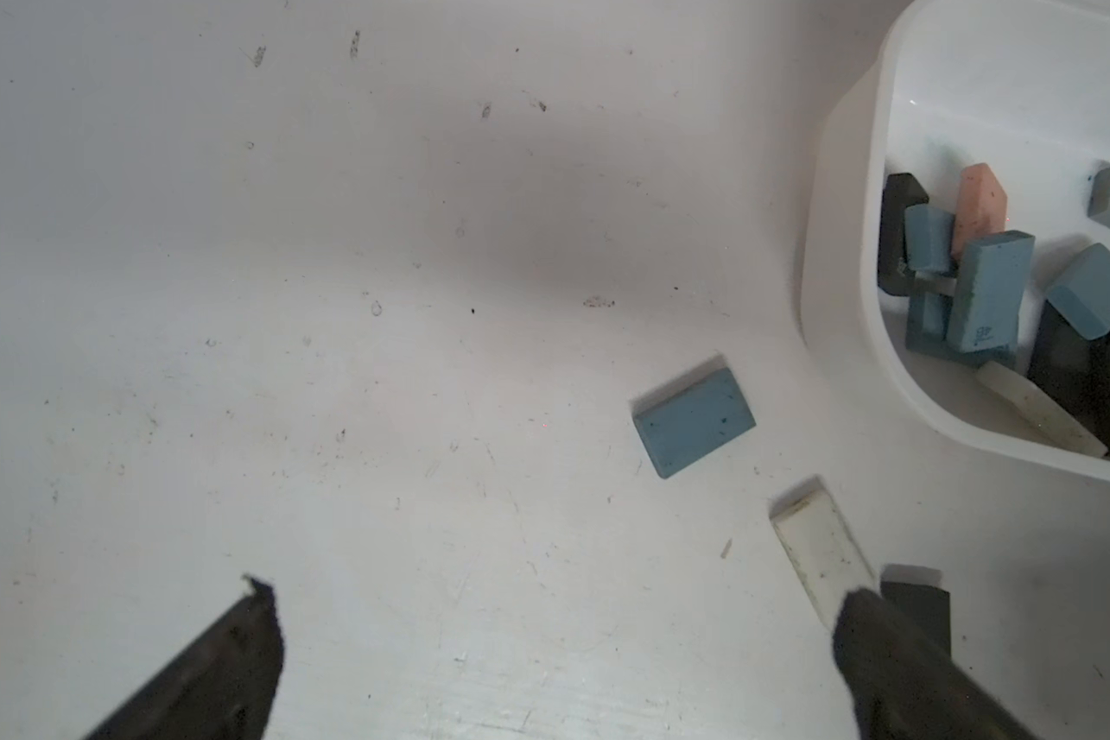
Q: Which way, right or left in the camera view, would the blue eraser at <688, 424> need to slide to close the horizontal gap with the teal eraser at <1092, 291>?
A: Right
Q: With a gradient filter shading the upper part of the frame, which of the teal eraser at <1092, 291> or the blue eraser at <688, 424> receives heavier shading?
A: The teal eraser
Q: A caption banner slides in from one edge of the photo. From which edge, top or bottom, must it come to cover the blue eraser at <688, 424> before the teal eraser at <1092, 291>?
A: Bottom
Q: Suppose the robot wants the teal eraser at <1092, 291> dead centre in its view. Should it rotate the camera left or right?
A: Right
